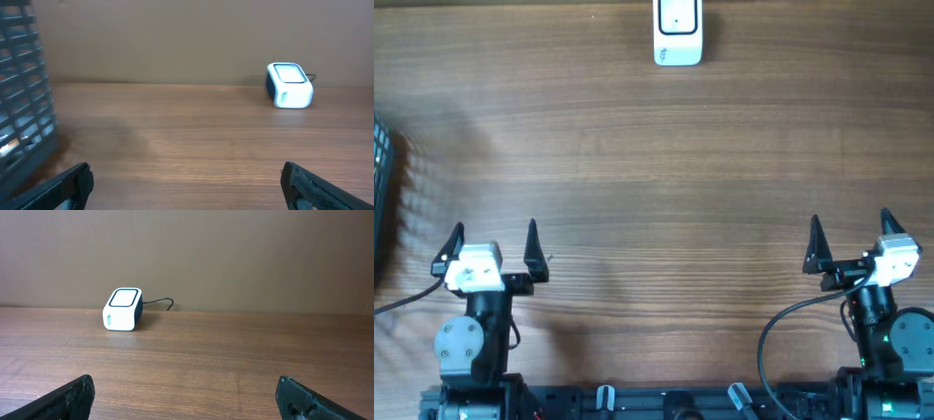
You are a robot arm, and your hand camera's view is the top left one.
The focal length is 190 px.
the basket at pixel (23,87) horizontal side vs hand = left
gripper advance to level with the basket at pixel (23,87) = 17.5 cm
